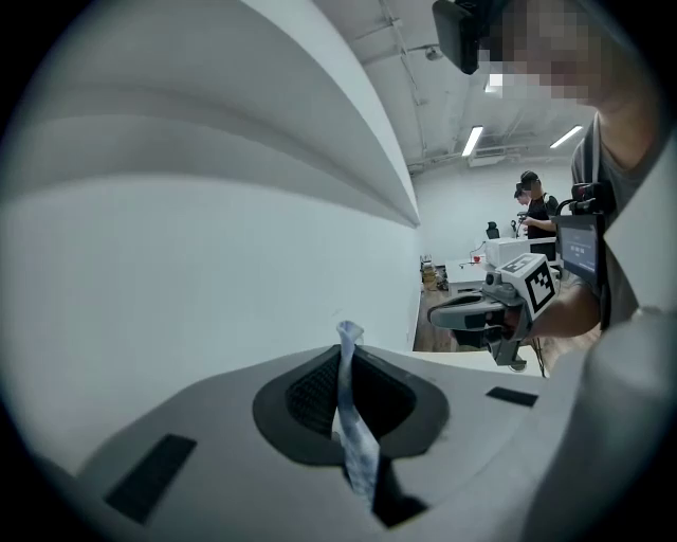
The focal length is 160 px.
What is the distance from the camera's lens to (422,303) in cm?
259.4

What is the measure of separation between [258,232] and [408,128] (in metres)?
3.21

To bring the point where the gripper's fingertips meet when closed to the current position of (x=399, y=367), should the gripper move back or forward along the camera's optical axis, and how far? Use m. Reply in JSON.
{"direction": "back", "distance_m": 0.039}

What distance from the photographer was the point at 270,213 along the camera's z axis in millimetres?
243

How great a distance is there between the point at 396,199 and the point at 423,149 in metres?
2.96

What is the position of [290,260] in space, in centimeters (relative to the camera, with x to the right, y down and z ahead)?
(-8.7, -1.4, 27.2)

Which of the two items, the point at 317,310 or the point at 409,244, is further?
the point at 409,244

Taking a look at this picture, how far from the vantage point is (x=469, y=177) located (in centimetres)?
336.6

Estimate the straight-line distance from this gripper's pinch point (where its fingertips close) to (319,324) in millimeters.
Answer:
223

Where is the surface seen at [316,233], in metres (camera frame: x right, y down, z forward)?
(-0.052, -0.080, 0.347)

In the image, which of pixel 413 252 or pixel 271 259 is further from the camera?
pixel 413 252

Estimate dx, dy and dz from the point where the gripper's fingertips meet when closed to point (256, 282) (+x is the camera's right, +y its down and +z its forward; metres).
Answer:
(-0.127, -0.035, 0.102)

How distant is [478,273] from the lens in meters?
1.19

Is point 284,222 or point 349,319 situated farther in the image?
point 349,319

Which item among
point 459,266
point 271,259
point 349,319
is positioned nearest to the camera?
point 271,259

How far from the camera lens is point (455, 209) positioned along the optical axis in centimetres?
372.0

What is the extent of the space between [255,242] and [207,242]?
0.07 metres

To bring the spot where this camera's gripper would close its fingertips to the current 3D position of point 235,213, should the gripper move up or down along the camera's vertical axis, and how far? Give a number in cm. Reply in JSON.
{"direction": "up", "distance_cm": 13.1}

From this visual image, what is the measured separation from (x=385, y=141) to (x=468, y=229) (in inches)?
185.01

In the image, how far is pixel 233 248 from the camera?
18.7 centimetres

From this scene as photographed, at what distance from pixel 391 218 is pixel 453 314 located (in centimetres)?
111.3

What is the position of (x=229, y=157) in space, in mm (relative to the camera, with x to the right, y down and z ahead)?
(-163, -165, 177)

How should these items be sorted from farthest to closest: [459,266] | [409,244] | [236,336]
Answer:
[409,244] > [459,266] > [236,336]

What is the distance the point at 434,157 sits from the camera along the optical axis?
314.9 cm

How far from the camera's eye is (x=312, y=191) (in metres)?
0.35

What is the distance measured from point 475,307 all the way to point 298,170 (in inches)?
15.91

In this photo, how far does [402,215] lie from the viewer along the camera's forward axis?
1837 mm
